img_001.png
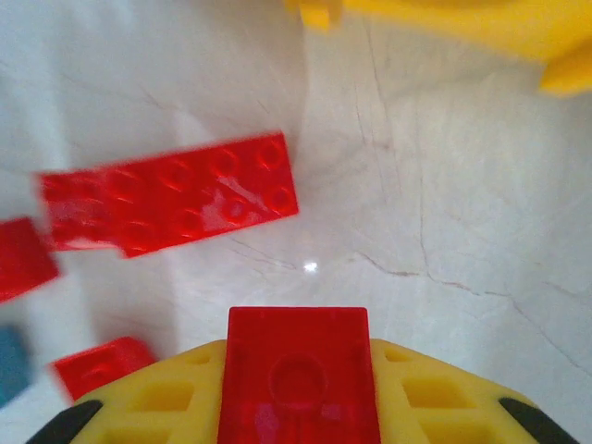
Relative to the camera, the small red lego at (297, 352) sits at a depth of 2.9 inches.
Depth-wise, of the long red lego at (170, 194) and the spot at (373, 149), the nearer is the long red lego at (170, 194).
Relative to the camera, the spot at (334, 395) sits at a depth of 2.7 inches.
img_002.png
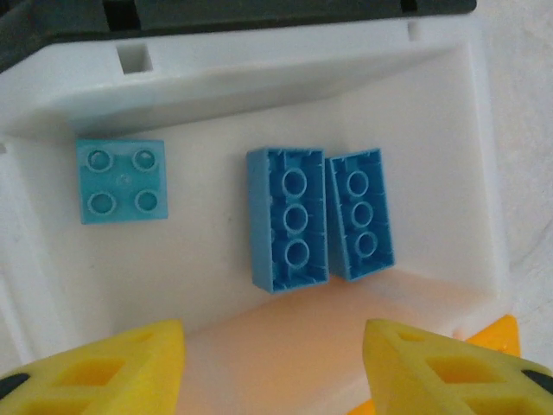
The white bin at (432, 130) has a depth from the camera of 5.6 inches.
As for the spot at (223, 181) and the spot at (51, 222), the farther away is the spot at (223, 181).
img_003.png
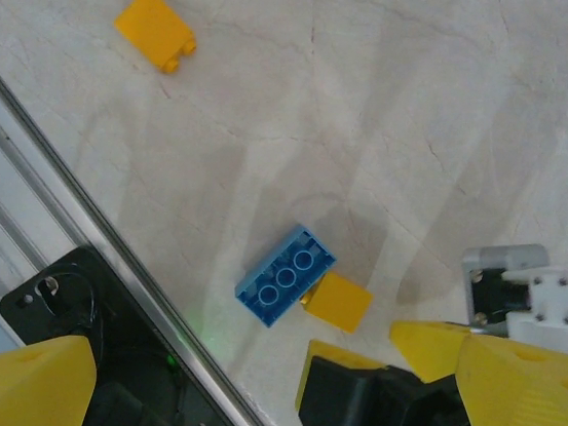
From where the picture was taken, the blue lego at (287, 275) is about 10.4 inches away.
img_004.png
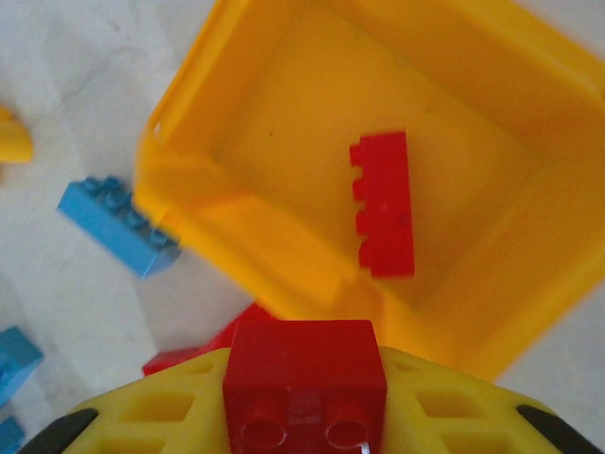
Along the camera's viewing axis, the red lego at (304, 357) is 2.9 inches out.
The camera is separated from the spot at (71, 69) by 8.7 inches.
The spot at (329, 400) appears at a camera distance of 2.7 inches.
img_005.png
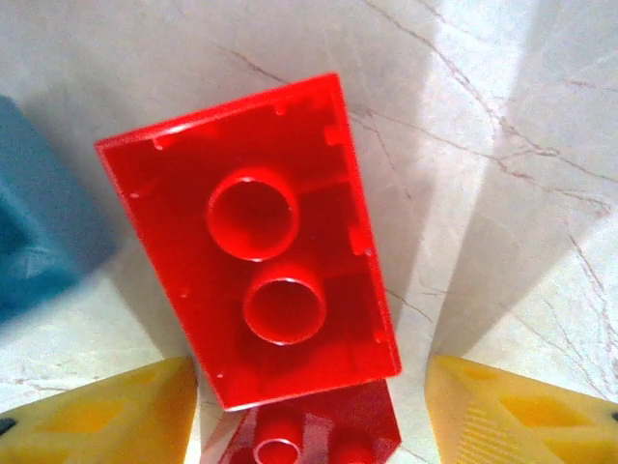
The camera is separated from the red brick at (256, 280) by 2.4 inches.
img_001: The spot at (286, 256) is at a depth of 6.2 inches.
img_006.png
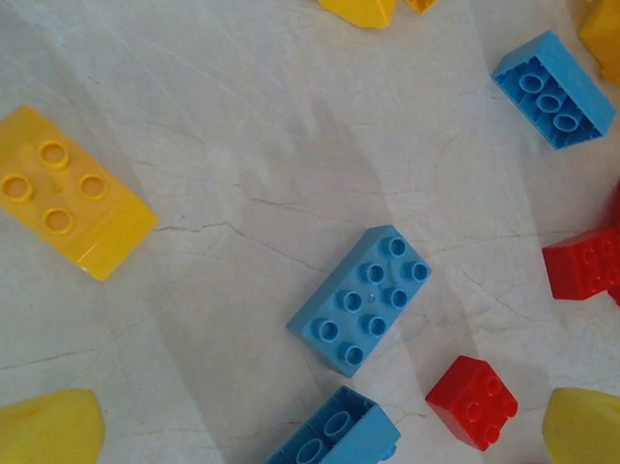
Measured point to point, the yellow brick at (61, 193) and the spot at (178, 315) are 2.5 inches apart.
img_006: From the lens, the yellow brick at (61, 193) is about 5.9 inches away.
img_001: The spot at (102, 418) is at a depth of 2.3 inches.
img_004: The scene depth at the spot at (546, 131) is 5.6 inches.
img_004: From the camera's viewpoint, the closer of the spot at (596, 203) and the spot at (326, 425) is the spot at (326, 425).
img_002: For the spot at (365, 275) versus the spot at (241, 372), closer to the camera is the spot at (241, 372).
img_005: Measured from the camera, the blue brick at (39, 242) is 2.7 inches away.
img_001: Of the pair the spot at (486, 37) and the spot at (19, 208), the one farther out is the spot at (19, 208).
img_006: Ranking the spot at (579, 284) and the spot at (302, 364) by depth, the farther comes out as the spot at (579, 284).
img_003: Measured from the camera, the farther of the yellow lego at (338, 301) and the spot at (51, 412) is the yellow lego at (338, 301).
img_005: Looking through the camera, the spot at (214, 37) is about 2.5 inches away.
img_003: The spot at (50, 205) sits 10.1 inches from the camera.
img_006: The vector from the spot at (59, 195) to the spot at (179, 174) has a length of 1.9 inches.
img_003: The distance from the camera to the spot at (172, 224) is 10.6 inches.
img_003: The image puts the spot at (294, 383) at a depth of 11.7 inches.
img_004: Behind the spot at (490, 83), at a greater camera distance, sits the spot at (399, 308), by 2.1 inches.
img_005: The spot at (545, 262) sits 3.2 inches from the camera.
